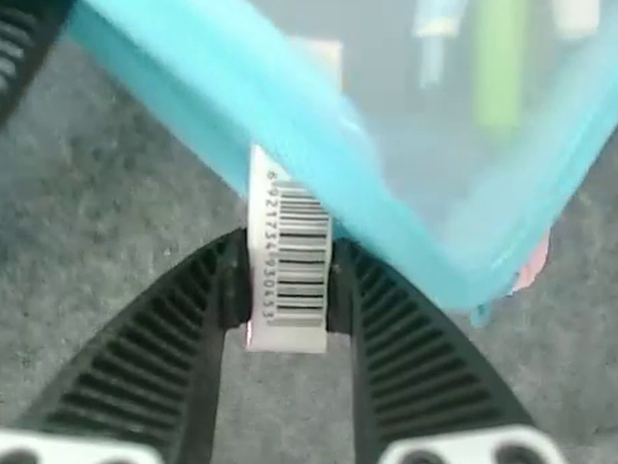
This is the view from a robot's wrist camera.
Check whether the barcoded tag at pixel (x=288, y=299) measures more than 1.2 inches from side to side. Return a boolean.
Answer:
false
